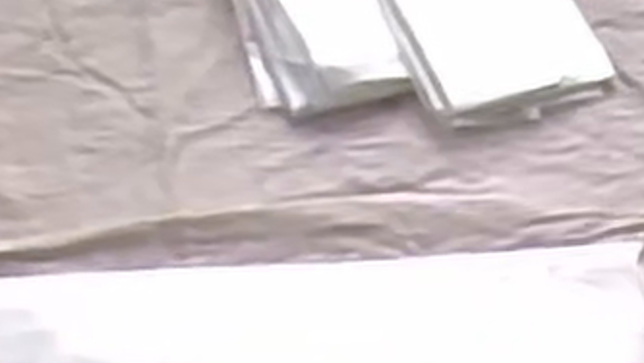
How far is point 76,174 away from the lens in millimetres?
481

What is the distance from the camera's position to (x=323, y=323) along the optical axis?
0.440 meters

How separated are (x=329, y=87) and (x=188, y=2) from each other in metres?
0.073

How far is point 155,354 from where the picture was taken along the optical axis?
0.432 meters

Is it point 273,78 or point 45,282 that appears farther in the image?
point 273,78

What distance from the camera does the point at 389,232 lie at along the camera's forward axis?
0.463 meters

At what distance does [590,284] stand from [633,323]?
0.82 inches

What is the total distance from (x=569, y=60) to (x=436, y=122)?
0.056 metres

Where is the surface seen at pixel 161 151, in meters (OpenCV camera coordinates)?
(-0.052, -0.010, 0.488)

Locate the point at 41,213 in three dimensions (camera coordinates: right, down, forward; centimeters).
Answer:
(-8.6, 1.0, 47.0)

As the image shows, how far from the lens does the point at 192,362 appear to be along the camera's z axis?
0.430 meters

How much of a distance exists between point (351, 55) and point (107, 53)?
0.281 feet

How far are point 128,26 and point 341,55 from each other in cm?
8.1

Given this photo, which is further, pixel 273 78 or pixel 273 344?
pixel 273 78

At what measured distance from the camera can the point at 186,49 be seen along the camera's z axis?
0.521 meters

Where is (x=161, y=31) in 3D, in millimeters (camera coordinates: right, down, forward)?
(-56, -53, 527)

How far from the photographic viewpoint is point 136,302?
446 millimetres

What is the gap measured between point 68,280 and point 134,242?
0.022 metres

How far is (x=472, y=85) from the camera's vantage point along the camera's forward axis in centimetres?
49.9

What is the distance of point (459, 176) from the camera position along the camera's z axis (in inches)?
18.97
